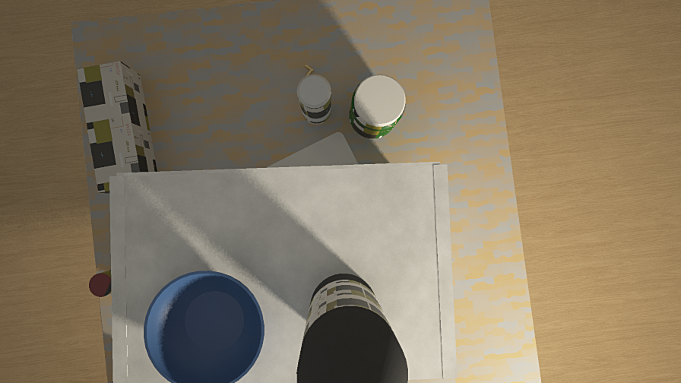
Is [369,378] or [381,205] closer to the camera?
[369,378]

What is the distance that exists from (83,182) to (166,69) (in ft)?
3.10

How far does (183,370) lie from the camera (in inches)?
16.90

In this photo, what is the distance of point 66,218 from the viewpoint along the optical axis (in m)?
1.45

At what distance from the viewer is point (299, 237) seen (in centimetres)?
46.2

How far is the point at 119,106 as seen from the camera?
26.60 inches

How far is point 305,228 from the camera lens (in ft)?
1.52

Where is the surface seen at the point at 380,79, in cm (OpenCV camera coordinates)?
(6.3, -17.8, 64.3)

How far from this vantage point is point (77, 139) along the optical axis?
1.46 metres

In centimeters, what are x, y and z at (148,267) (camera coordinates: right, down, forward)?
(-21.6, 8.6, 45.6)

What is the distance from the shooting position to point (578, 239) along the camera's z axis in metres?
1.49

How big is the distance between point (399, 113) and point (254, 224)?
0.31 meters

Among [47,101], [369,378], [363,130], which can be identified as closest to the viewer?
[369,378]

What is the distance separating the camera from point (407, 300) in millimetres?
463

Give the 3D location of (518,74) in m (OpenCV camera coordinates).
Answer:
(0.664, -0.434, 1.508)

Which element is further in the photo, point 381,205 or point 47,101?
point 47,101

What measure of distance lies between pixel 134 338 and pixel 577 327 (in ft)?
5.04

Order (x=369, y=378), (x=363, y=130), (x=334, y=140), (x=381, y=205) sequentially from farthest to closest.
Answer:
(x=334, y=140) → (x=363, y=130) → (x=381, y=205) → (x=369, y=378)

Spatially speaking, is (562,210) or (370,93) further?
(562,210)

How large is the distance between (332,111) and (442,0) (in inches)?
11.78

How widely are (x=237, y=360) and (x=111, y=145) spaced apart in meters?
0.44

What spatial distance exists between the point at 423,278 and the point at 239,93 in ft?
1.62

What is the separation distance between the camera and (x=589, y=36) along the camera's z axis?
1.52 metres
